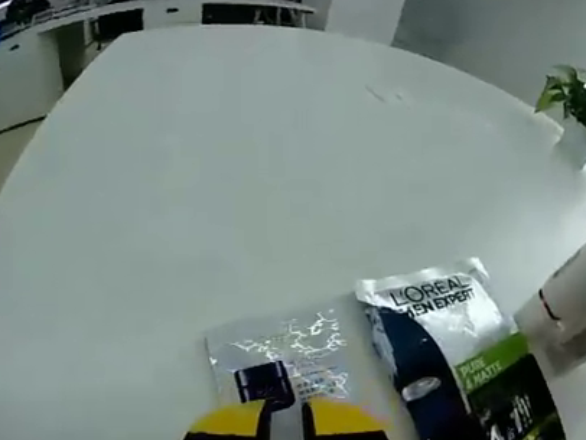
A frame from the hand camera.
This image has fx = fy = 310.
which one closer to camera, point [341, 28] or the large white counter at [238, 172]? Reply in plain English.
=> The closer one is the large white counter at [238, 172].
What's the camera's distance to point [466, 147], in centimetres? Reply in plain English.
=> The camera is 35.7 cm from point [466, 147].
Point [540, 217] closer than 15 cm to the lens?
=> no
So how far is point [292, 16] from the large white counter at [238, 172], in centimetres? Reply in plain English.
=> That's roughly 277.3 cm.
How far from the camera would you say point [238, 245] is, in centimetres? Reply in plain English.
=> It's roughly 17.2 cm from the lens.
